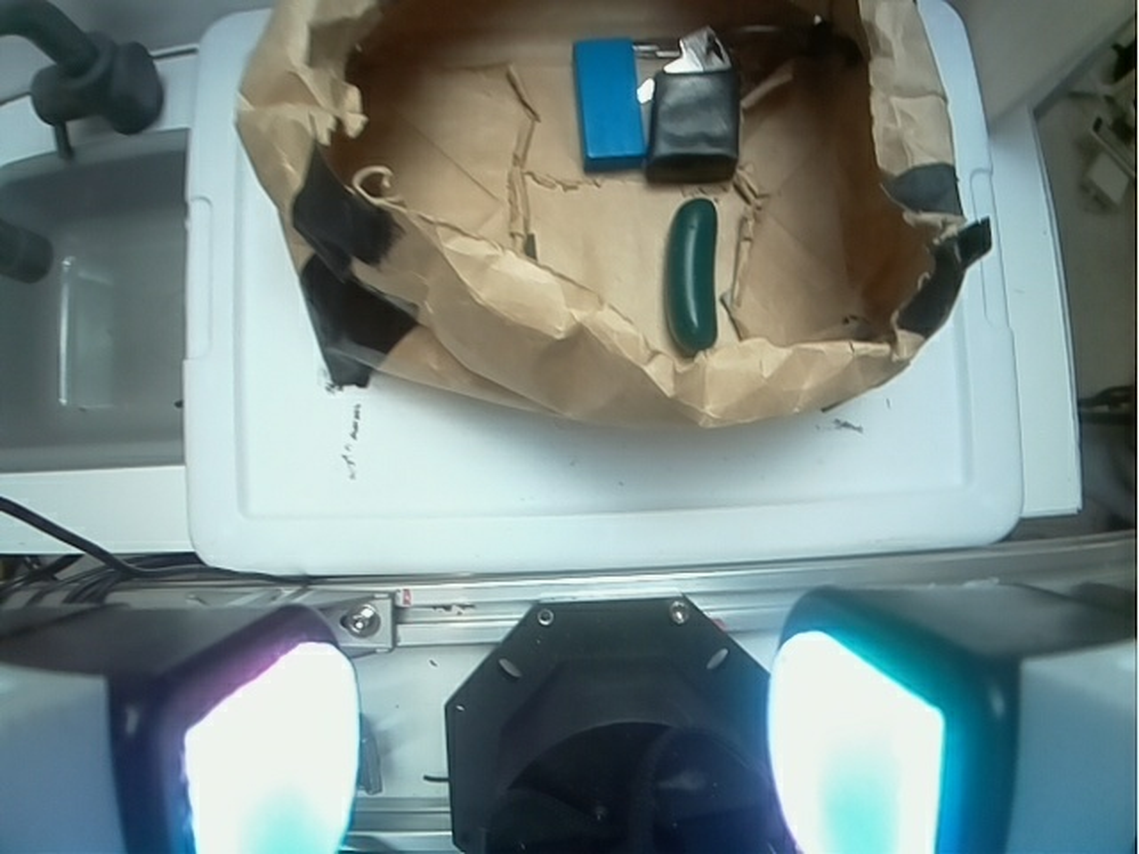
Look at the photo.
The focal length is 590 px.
> Quick one: the black pouch located at (694, 130) or the brown paper basket located at (536, 322), which is farther out from the camera?
Looks like the black pouch.
> is the blue block located at (605, 100) thinner than 2 in across
Reply YES or NO.
YES
> The plastic pickle located at (694, 274) is how far from the camera? Answer in inches.
10.8 in, roughly.
> How far apart, point to point, are the blue block located at (605, 100) and the brown paper basket located at (536, 322)? Answer in inches.
That's roughly 6.3 in.
> How far is the black pouch located at (694, 130) away from the plastic pickle located at (694, 274)? Answer in inches.
That's roughly 2.7 in.
